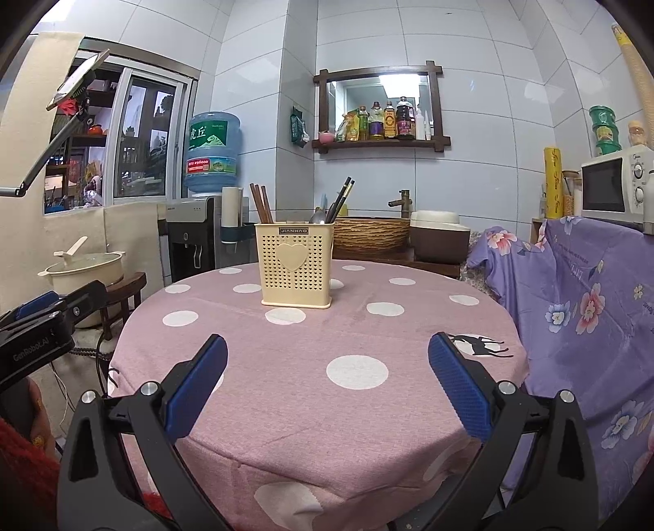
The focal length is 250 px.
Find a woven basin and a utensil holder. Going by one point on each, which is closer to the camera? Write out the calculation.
Woven basin: pixel (355, 235), depth ≈ 97.7 cm
Utensil holder: pixel (294, 251), depth ≈ 43.9 cm
Depths: 43.9 < 97.7
Closer: utensil holder
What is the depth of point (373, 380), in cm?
25.1
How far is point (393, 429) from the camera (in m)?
0.18
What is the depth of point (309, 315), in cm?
42.5
